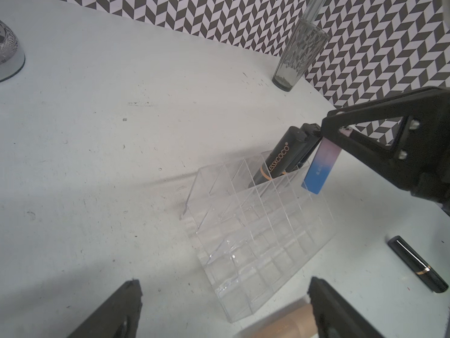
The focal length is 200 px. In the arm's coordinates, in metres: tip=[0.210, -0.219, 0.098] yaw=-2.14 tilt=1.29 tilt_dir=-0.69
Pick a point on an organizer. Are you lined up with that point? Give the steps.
Organizer: pixel (256, 230)
Where the gripper would land if it went straight down: (172, 325)
Error right in the image ≈ 0.083 m
Error up in the image ≈ 0.089 m
Image right, in the arm's axes = (cos(yaw), sin(yaw)) = (cos(-2.14), sin(-2.14)) = (-0.539, -0.842)
Image up, in the arm's axes = (-sin(yaw), cos(yaw)) = (0.842, -0.539)
Move = error right × image right + error up × image up = 0.083 × (-0.539, -0.842) + 0.089 × (0.842, -0.539) = (0.030, -0.118) m
Goal = tip + move = (0.210, -0.219) + (0.030, -0.118) = (0.240, -0.337) m
Distance to move = √(0.030² + (-0.118)²) = 0.122 m
Lined up (within 0.02 m)? 0.122 ≥ 0.02, so no
